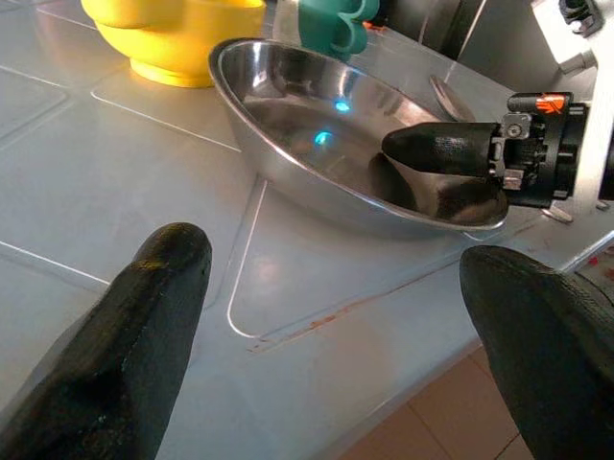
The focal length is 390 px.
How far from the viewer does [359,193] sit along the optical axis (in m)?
0.15

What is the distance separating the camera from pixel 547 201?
0.19m

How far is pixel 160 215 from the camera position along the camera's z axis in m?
0.15

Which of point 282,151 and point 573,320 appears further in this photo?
point 282,151

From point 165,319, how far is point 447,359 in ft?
0.34

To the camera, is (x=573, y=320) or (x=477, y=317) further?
(x=477, y=317)

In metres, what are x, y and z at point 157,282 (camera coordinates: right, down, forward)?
(-0.027, 0.009, 0.070)

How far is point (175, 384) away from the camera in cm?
7.6

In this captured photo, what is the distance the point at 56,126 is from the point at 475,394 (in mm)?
215

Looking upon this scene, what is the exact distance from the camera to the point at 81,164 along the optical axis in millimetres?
165

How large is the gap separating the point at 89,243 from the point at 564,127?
20.3 cm

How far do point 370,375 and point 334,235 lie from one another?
0.07 meters

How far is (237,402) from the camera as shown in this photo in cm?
10.4

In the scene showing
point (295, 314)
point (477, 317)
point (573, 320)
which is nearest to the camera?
point (573, 320)

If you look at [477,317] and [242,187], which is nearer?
[477,317]

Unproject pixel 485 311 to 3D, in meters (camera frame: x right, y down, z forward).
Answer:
(0.039, 0.018, 0.087)

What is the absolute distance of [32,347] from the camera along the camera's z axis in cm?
10.1

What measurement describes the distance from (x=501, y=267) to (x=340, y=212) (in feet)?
0.28

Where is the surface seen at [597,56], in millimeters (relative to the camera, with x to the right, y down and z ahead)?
(119, -72, 160)

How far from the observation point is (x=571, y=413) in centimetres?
6.1

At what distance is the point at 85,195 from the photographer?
0.493 feet

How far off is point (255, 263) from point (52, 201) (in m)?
0.08

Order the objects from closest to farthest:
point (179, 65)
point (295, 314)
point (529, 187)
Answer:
1. point (295, 314)
2. point (529, 187)
3. point (179, 65)
